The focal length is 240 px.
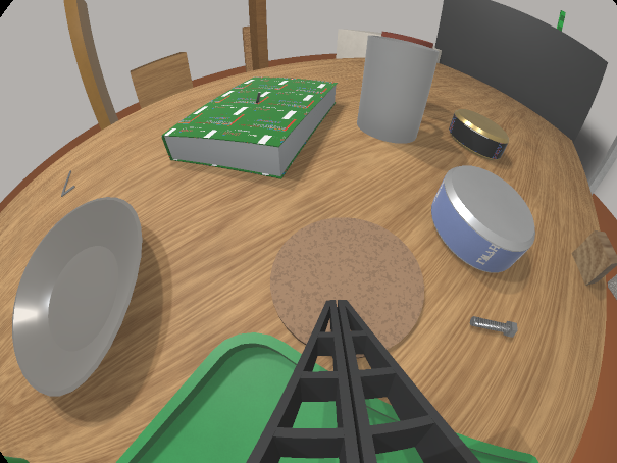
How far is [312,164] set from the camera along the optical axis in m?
0.202

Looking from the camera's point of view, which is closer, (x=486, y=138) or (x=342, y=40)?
(x=486, y=138)

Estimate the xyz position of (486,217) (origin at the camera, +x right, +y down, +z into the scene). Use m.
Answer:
(0.112, -0.009, 0.119)

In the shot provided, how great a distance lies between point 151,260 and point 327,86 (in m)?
0.277

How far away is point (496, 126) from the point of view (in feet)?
0.750

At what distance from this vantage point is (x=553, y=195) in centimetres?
20.2

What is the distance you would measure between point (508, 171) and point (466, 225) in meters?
0.201

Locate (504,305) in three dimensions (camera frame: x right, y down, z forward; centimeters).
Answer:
(13.3, 5.0, 11.7)

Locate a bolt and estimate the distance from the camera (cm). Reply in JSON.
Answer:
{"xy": [495, 325], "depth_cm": 10.2}

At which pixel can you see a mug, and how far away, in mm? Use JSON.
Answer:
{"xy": [395, 88], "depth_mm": 187}

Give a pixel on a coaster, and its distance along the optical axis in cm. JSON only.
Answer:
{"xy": [349, 273], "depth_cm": 13.1}

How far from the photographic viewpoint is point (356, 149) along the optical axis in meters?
0.221

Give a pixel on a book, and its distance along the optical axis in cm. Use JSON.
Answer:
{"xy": [253, 125], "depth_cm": 18.7}

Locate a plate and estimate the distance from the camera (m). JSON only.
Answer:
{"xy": [78, 294], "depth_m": 0.112}

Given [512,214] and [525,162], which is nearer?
[512,214]

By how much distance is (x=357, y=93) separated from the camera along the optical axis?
1.111 ft

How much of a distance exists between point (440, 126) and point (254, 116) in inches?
9.89

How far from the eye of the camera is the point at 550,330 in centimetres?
9.8

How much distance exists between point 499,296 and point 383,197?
0.116 meters

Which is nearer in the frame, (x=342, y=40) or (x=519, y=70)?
(x=519, y=70)

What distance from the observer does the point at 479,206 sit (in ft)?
0.410

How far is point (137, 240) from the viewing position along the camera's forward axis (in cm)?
11.9

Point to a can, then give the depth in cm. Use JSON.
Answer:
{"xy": [482, 219], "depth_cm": 11.8}
